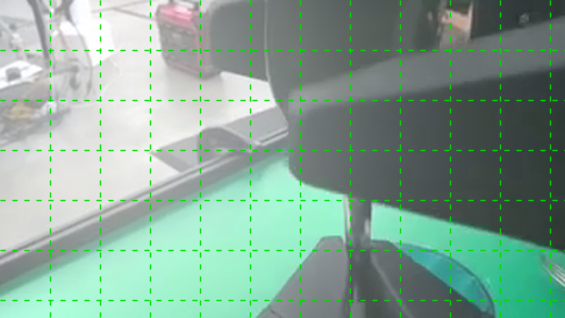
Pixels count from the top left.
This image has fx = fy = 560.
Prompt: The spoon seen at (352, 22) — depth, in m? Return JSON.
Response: {"estimate_m": 0.102}

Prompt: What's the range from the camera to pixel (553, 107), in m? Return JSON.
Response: {"estimate_m": 0.070}

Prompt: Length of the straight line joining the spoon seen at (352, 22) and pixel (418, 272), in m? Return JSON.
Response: {"estimate_m": 0.046}

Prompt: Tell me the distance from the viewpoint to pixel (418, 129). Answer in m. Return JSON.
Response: {"estimate_m": 0.073}

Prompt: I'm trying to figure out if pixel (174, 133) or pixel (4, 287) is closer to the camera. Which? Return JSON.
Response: {"estimate": "pixel (4, 287)"}

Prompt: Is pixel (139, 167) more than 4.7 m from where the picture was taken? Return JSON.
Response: {"estimate": false}

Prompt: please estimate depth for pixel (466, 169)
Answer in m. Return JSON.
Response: {"estimate_m": 0.074}

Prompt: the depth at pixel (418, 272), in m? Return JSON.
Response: {"estimate_m": 0.086}

